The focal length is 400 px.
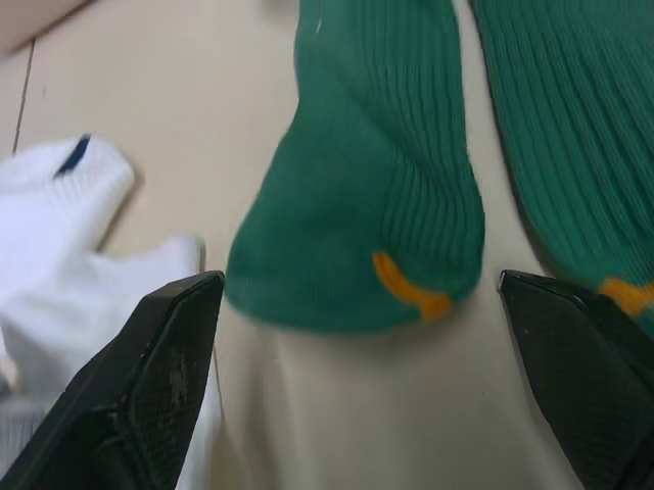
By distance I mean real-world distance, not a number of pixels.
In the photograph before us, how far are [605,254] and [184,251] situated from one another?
137 mm

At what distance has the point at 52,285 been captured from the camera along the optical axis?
0.532ft

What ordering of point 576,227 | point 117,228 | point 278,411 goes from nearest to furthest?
point 576,227, point 278,411, point 117,228

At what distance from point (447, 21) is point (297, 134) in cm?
6.6

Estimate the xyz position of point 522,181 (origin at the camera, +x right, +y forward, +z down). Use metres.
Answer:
(0.052, 0.107, -0.017)

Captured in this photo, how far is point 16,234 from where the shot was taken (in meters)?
0.19

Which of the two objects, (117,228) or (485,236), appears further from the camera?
(117,228)

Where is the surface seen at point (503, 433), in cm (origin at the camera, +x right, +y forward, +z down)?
(4.2, 9.4, 4.5)

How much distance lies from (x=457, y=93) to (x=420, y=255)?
5.8 centimetres

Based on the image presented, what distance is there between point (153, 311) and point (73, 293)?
113 mm

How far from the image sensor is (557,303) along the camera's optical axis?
75 millimetres

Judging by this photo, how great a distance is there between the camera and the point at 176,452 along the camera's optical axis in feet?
0.23

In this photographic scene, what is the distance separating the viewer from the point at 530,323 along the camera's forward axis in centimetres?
8.5

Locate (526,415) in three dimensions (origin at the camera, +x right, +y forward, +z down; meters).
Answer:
(0.047, 0.093, 0.040)

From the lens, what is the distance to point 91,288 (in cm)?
15.9

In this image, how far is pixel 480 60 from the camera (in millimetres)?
131

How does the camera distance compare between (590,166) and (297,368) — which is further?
(297,368)

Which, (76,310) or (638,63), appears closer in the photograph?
(638,63)

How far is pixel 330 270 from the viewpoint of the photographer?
109 mm

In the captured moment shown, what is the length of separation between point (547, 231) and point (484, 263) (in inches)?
0.69

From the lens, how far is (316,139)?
0.12 m

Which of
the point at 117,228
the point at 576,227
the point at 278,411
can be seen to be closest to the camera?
the point at 576,227

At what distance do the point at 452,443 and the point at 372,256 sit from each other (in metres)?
0.05
